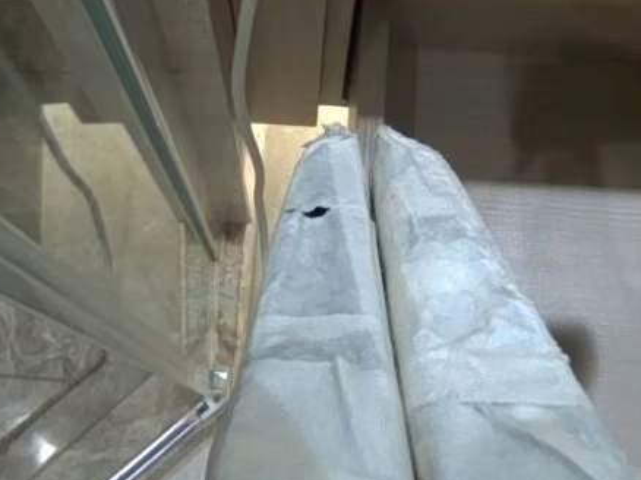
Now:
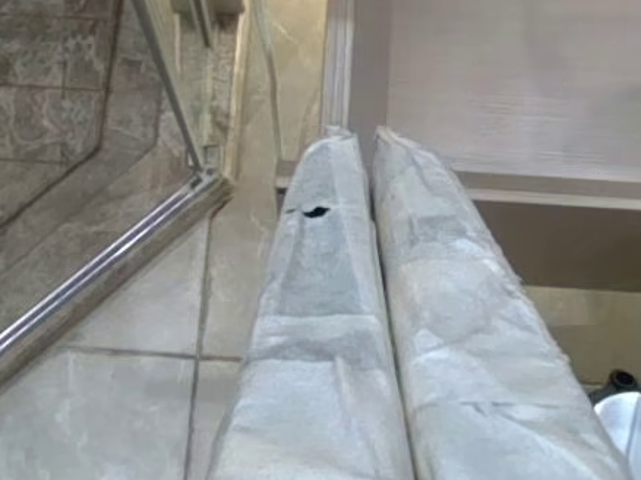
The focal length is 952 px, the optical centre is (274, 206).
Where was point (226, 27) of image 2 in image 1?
[232, 237]
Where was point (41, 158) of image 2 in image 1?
[43, 375]
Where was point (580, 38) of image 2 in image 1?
[601, 327]
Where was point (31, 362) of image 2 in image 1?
out of view
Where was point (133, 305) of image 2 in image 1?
out of view
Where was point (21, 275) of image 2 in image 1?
out of view
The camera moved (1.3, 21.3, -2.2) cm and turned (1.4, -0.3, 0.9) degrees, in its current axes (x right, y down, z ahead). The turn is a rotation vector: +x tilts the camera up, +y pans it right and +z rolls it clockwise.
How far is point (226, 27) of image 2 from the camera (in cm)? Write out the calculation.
In image 1: (232, 237)
Lens distortion: small
Corrected for the turn = (232, 237) rotated by (-1.4, 0.3, -0.9) degrees = (238, 261)
Parallax in y = 261 − 27 = 234 px
Pixels from centre = 261 − 206 = 55 px
Depth = (focal length × move down − pixels from centre × move ahead) / parallax = (952 × 21.3 − 55 × (-2.2)) / 234 = (20277.6 − (-121)) / 234 = 20398.6 / 234 = 87.2 cm
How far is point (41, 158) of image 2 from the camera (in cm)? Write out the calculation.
In image 1: (43, 375)
Lens distortion: small
Corrected for the turn = (43, 375) rotated by (-1.4, 0.3, -0.9) degrees = (50, 402)
Parallax in y = 402 − 158 = 244 px
Pixels from centre = 402 − 206 = 196 px
Depth = (focal length × move down − pixels from centre × move ahead) / parallax = (952 × 21.3 − 196 × (-2.2)) / 244 = (20277.6 − (-431.2)) / 244 = 20708.8 / 244 = 84.9 cm
